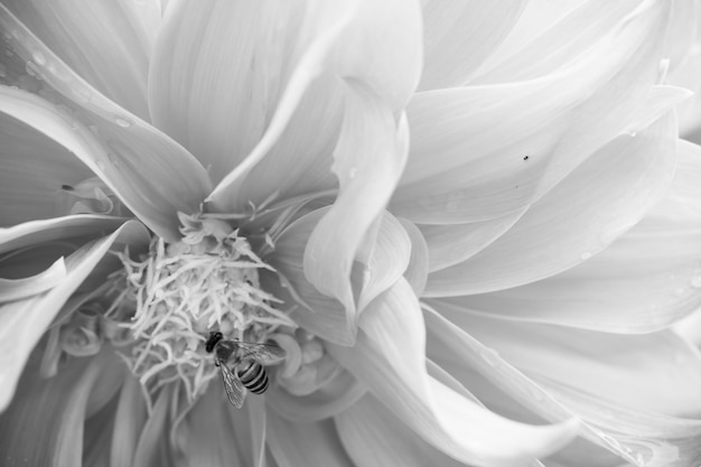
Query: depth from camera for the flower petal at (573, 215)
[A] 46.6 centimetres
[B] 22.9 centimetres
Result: [B]
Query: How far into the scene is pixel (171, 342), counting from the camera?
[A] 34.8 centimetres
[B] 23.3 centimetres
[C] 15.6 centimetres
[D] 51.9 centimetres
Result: [B]
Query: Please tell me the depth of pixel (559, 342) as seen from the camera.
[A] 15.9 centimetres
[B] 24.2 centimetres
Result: [B]
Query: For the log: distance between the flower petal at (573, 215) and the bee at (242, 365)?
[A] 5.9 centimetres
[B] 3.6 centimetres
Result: [A]
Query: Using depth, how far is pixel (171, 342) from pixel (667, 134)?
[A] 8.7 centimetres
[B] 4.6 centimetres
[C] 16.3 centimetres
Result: [A]
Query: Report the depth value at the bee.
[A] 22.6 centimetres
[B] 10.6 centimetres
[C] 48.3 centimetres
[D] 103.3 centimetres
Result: [A]
